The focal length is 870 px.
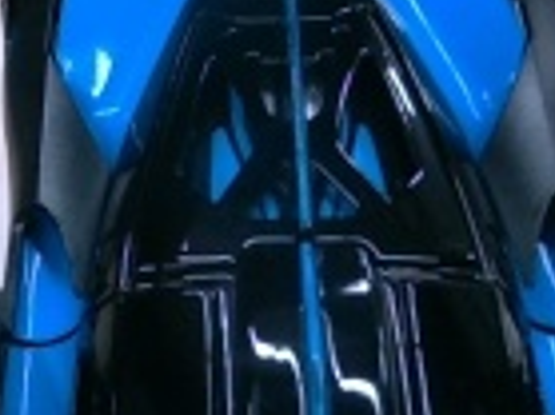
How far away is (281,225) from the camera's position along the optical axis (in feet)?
0.285

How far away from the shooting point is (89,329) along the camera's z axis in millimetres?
84

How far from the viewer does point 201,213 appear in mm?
89

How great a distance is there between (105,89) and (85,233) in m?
0.017

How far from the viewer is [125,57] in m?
0.095

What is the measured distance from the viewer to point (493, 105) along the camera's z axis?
0.308 ft

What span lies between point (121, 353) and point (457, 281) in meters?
0.033

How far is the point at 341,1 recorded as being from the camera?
9.8 cm

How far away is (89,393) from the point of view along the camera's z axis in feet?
0.267

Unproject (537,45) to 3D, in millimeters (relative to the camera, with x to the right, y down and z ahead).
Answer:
(28, -17, 99)

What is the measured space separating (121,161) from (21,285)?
0.054 ft

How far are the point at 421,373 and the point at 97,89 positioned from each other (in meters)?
0.045

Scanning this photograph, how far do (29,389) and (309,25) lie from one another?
48 millimetres

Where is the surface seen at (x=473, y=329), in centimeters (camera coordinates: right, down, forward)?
(1.9, 1.2, 8.4)

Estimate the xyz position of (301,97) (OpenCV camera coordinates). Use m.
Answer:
(0.002, -0.011, 0.093)

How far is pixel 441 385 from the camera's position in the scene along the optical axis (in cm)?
8.1

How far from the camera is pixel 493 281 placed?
8.6cm
